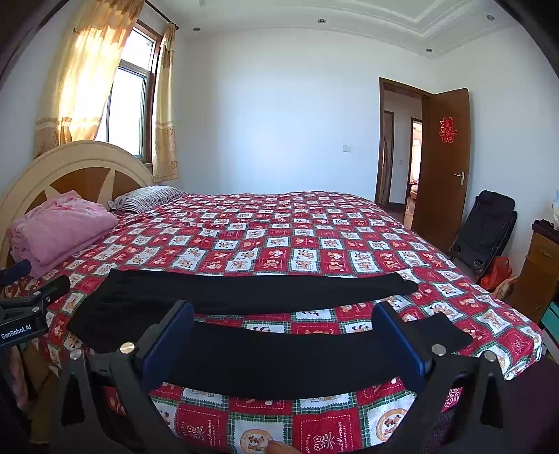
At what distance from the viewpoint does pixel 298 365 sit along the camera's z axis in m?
0.30

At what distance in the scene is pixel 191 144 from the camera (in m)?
2.31

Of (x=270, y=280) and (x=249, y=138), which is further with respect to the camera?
(x=249, y=138)

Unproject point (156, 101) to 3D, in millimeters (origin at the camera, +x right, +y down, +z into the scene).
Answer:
(-1215, -1357, 1497)

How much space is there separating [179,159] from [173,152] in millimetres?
624

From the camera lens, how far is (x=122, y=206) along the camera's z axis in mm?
1171

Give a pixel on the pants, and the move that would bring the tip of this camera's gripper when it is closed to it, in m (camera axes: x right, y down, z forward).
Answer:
(266,353), offset (-0.027, 0.153, 0.195)

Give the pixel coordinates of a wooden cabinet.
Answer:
(538,269)

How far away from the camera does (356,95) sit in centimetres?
205.5

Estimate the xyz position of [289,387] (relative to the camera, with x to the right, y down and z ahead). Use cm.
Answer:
(1.3, 22.2, 26.9)

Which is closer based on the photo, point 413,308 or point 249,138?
point 413,308

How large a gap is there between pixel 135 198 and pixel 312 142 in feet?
6.46

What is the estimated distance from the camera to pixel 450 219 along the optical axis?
1957 millimetres

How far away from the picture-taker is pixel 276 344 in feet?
1.13

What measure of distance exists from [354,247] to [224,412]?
0.66 meters

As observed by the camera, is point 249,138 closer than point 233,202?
No

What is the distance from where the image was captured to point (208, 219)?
103.6 cm

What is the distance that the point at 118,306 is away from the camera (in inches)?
14.65

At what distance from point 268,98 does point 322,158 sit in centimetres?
97.8
